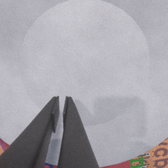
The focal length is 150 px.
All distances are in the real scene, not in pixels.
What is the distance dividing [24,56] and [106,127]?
11.5cm

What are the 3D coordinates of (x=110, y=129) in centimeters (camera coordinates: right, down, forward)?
(2.9, 5.2, 16.5)

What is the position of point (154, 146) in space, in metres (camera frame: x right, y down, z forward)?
(0.077, 0.068, 0.160)

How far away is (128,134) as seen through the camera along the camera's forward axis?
16.2 centimetres

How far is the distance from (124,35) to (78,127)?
94 mm

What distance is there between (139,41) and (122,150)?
0.119m

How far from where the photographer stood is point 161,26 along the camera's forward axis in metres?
0.127

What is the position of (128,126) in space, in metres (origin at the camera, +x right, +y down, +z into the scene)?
(0.049, 0.047, 0.161)

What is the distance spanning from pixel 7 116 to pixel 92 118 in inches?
3.54

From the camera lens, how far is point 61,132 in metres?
0.164

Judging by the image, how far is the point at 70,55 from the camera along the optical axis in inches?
5.43

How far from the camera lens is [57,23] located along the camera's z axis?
0.128 m

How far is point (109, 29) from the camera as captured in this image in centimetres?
13.1

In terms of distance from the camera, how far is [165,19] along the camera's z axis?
0.123 m

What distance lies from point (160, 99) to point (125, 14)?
90 mm

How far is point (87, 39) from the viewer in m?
0.133

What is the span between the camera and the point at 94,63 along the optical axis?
14.1cm

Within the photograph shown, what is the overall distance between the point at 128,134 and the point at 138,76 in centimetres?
6.6
